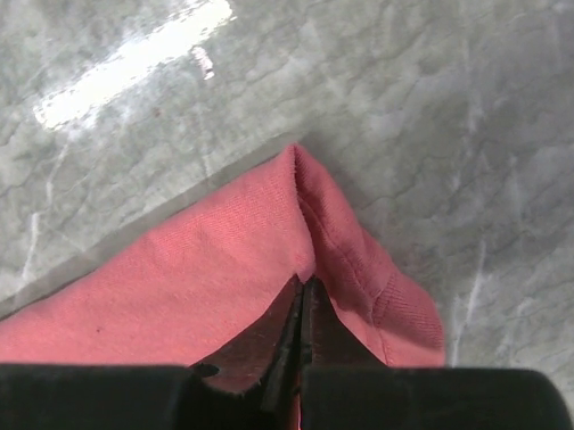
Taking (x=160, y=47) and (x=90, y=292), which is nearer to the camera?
(x=160, y=47)

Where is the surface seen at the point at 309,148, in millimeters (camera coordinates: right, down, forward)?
(7, -20, 133)

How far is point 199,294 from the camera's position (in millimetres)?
159

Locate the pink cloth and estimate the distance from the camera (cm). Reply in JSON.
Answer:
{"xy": [198, 271], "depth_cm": 15.4}

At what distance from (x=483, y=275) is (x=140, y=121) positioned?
0.118 metres

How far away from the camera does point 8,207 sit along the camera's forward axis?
0.161 metres

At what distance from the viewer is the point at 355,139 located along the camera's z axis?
12.9cm

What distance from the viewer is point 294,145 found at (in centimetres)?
13.1

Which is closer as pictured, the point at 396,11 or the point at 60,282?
the point at 396,11

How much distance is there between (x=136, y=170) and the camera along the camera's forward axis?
0.478ft

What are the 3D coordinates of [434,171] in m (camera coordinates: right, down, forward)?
(0.043, -0.013, 0.129)

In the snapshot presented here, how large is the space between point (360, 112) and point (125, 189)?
0.261 ft

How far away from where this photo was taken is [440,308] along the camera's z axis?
0.150 meters

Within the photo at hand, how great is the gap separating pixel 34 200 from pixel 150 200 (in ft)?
0.137

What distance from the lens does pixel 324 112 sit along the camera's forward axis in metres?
0.127

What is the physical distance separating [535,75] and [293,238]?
0.081 meters

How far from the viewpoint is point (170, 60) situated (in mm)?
128

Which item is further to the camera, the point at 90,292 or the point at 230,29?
the point at 90,292
